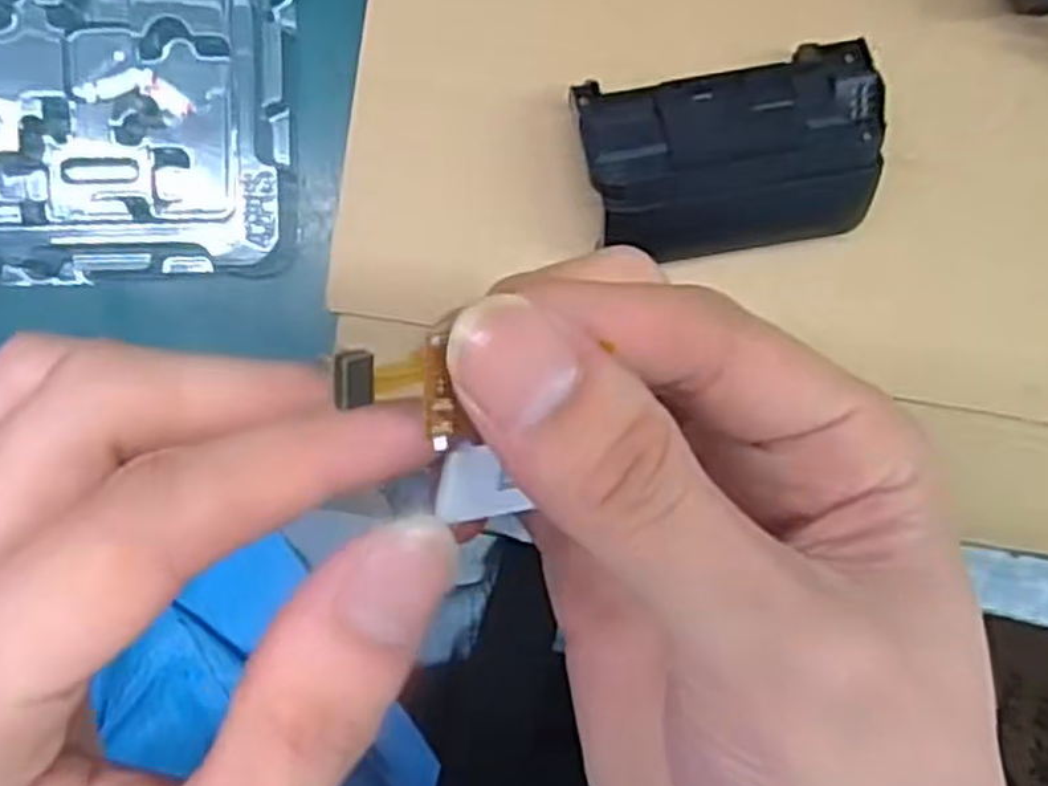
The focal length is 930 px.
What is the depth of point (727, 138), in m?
0.221
